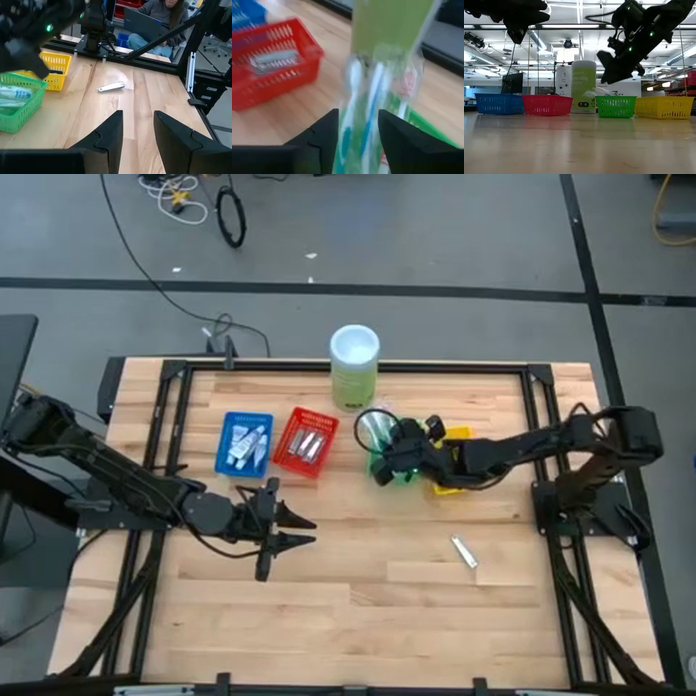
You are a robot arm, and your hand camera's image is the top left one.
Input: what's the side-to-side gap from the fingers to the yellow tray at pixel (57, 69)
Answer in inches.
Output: 8.3 inches left
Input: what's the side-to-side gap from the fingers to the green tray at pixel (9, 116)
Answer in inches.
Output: 7.6 inches left
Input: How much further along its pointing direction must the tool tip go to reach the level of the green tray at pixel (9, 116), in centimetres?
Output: 12.5 centimetres
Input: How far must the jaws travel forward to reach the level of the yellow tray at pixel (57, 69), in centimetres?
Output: 37.0 centimetres
